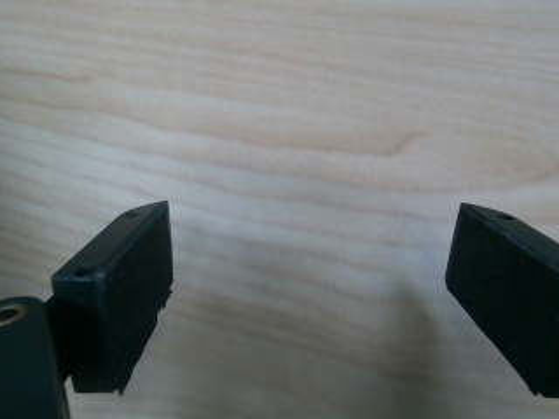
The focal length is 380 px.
> In this picture, how far from the camera is the spot at pixel (345,264)?
around 0.12 metres
> Who's closer to the camera, the spot at pixel (481,299) or the spot at pixel (467,327)?
the spot at pixel (481,299)
> Is the spot at pixel (109,159) set back farther from the camera than the spot at pixel (283,337)?
yes
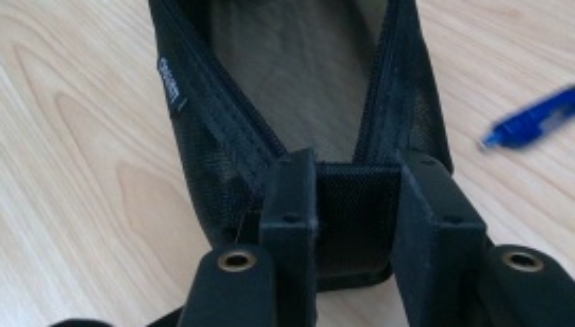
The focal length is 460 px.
> In this picture, how far from the camera is the spot at pixel (518,247)?
around 0.07 metres
> Who's closer to the camera, the spot at pixel (143,62) or the spot at pixel (166,196)?
the spot at pixel (166,196)
> Is the spot at pixel (559,66) set back farther from the camera than the spot at pixel (73,266)?
yes
